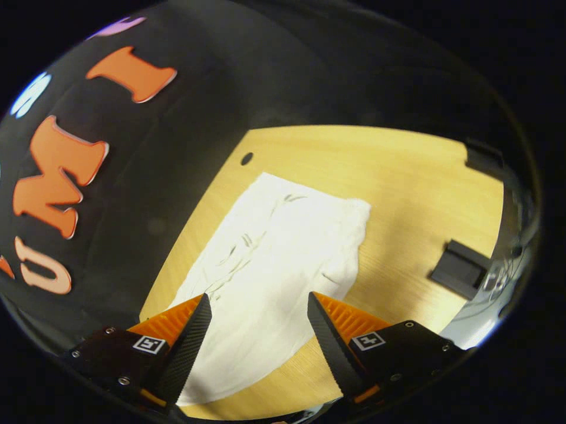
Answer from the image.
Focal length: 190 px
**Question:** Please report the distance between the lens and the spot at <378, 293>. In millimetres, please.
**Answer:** 201 mm

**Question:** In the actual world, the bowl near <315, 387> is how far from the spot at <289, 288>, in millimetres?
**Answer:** I don't see any bowl in this image.

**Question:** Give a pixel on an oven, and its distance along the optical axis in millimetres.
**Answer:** I don't see an oven.

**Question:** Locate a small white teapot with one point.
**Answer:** There isn't a small white teapot in this view.

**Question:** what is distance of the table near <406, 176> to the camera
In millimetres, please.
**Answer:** 257 mm

